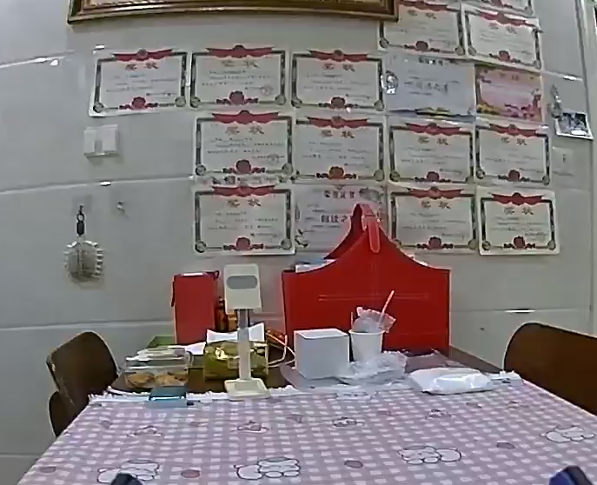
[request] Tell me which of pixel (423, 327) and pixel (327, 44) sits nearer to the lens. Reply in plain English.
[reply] Pretty sure it's pixel (423, 327).
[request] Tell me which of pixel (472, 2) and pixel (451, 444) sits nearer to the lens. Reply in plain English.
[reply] Pretty sure it's pixel (451, 444).
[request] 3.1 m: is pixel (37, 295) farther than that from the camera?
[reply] no
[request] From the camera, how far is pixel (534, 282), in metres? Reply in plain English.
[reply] About 1.55 m.
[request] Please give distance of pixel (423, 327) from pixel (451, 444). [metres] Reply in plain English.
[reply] Approximately 0.64 m.
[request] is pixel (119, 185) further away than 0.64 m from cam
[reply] yes
